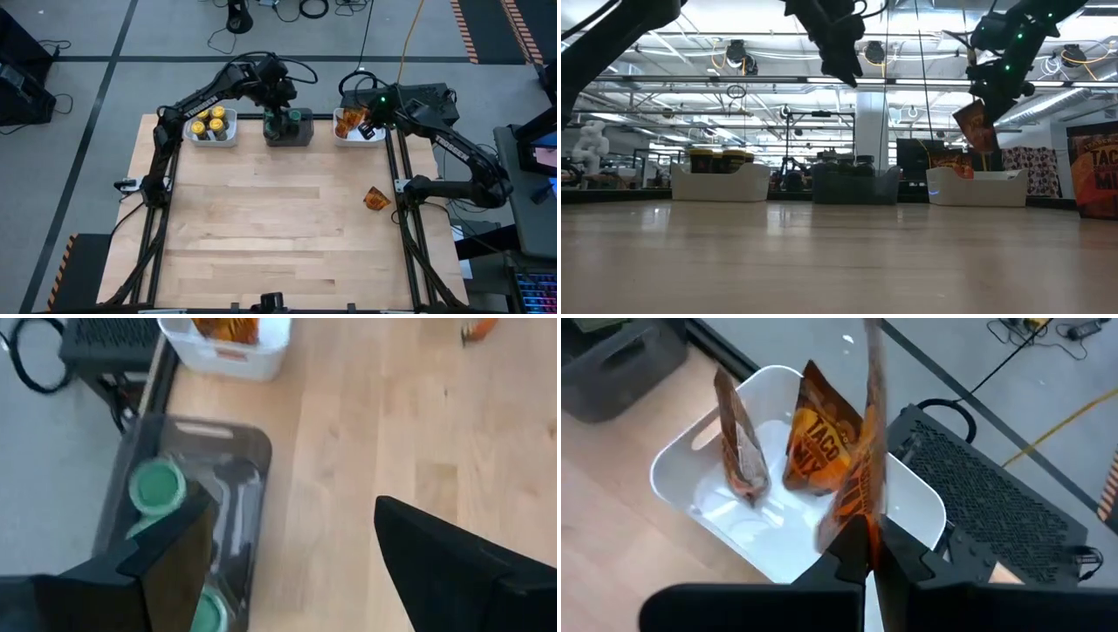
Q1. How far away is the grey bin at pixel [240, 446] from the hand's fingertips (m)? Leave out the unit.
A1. 0.236

